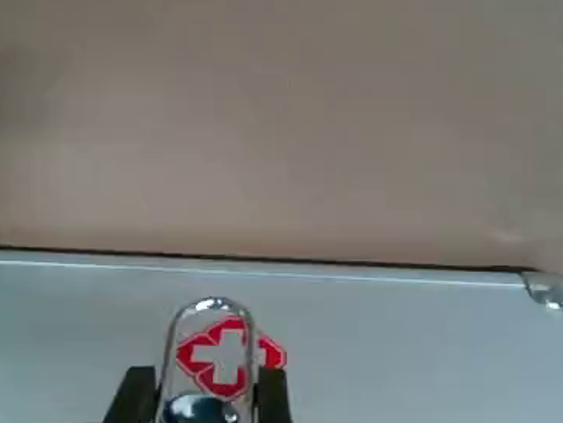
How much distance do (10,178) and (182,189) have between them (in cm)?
6.6

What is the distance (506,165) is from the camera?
20.7 cm

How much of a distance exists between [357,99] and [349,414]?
9.7 cm

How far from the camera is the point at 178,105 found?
20.0cm

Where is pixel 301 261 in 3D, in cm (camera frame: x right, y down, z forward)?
(0.7, 1.9, 23.5)

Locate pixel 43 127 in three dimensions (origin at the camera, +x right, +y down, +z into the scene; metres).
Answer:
(-0.084, -0.030, 0.207)

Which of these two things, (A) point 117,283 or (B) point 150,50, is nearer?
(B) point 150,50

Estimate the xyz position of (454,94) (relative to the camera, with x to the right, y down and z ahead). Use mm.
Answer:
(55, -37, 194)

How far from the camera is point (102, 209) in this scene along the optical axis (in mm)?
225

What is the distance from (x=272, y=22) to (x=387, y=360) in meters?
0.110

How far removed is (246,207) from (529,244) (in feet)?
0.343

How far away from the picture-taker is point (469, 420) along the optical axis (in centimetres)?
16.8

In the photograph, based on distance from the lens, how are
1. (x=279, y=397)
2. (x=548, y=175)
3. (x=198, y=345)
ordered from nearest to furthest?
1. (x=279, y=397)
2. (x=198, y=345)
3. (x=548, y=175)

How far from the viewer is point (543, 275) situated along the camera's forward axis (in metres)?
0.222

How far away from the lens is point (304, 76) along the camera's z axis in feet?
0.633

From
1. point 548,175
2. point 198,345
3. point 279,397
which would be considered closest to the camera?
point 279,397

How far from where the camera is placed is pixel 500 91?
193mm

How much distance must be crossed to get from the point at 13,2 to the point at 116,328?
4.32 inches

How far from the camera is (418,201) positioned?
0.217 metres

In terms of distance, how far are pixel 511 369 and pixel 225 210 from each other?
0.356ft

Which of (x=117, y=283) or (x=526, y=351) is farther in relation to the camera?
(x=117, y=283)

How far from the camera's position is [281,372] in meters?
0.143

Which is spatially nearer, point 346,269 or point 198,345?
point 198,345
